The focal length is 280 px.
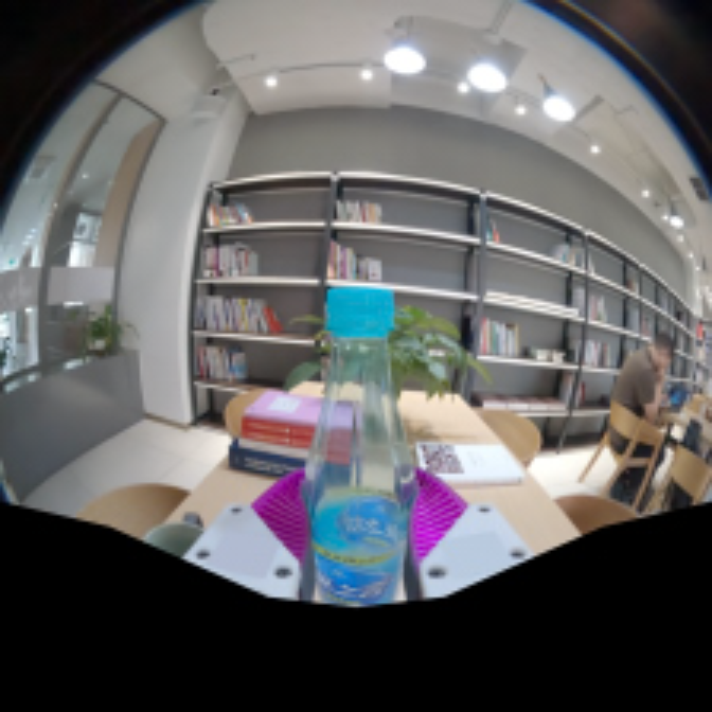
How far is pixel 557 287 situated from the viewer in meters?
1.976

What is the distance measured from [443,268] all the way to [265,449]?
197.6 centimetres

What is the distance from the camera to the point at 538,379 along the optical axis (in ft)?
7.078

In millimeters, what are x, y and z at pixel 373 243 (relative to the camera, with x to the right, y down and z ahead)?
(127, -870, 2038)

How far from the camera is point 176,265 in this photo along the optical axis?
1.742 m

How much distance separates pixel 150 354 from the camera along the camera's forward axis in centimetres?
187.0

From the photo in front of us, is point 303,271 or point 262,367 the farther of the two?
point 262,367

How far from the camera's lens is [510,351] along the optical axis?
1.950 m

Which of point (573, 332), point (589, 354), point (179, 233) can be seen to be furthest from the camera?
point (573, 332)

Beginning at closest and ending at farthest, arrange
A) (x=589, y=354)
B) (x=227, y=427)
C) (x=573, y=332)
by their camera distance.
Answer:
(x=227, y=427)
(x=589, y=354)
(x=573, y=332)

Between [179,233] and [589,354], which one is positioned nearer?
[179,233]

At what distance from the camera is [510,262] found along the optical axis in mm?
1972

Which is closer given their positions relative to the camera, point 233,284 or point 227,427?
point 227,427

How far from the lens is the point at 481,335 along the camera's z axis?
190.8 centimetres

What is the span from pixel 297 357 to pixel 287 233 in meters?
1.017

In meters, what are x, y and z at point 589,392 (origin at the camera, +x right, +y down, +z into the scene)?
(2.445, 0.393, 2.109)

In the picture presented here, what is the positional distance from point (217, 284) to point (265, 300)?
0.488 m

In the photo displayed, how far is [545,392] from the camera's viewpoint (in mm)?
2177

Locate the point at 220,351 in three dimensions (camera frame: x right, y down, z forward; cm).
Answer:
(-109.9, -3.2, 205.7)

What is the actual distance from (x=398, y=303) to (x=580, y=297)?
1.675m

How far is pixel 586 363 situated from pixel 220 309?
3.207 m

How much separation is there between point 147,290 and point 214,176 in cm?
113.6

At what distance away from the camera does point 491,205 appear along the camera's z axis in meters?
1.817
